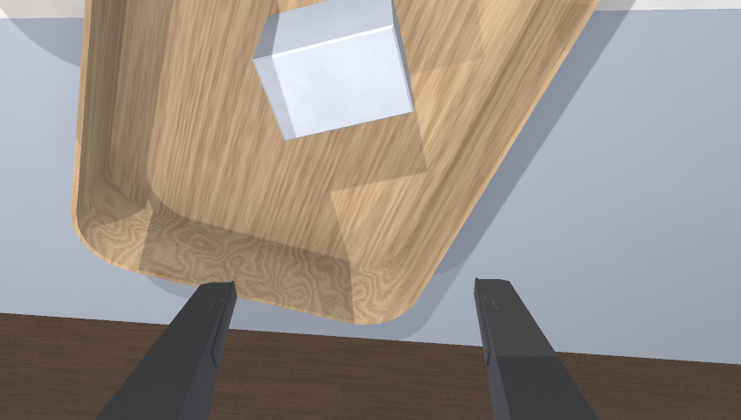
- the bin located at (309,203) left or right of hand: Left
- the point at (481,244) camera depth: 394 mm
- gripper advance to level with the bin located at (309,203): 183 mm
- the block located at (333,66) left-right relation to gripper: Left
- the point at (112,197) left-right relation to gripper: Left
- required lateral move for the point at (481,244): Right
